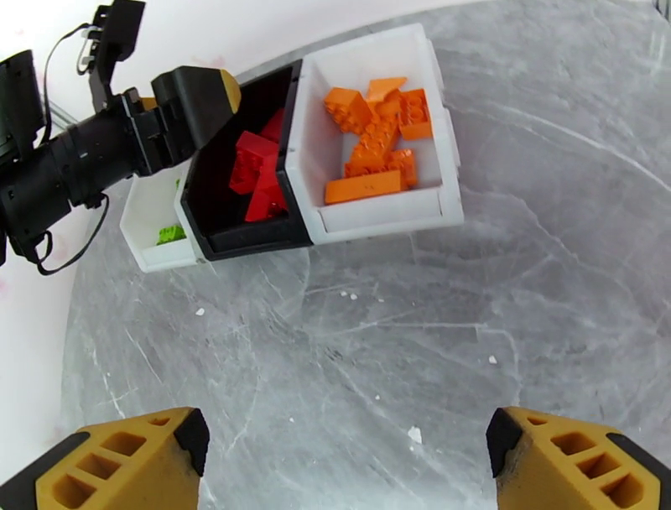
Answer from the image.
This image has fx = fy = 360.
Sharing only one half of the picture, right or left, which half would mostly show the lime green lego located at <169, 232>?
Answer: left
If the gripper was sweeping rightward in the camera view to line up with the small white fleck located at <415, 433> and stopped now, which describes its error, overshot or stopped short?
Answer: stopped short
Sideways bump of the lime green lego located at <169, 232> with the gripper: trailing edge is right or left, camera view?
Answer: right
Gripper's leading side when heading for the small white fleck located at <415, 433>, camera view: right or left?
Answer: right
